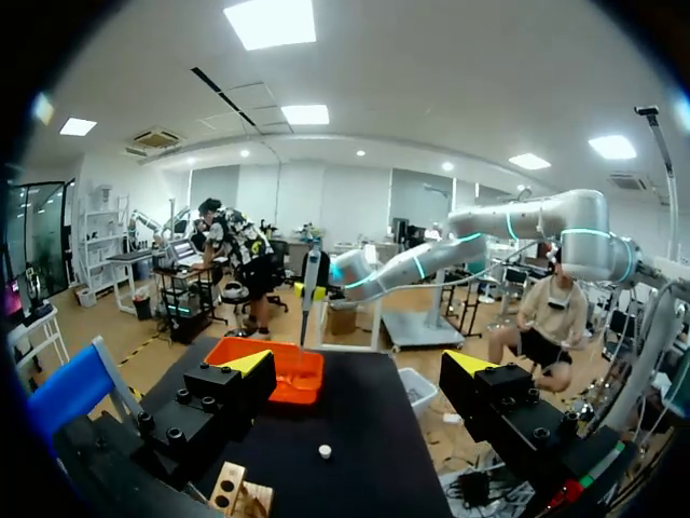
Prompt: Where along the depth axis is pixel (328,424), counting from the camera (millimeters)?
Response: 418 millimeters, roughly.

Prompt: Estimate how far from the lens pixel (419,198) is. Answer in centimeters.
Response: 525.8 centimeters from the camera.

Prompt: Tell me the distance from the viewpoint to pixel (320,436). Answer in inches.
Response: That's 15.0 inches.

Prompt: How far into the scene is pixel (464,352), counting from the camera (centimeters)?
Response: Roughly 205.9 centimeters from the viewpoint.

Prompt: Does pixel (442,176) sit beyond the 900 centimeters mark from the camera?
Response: no

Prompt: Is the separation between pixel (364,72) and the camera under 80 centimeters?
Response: no

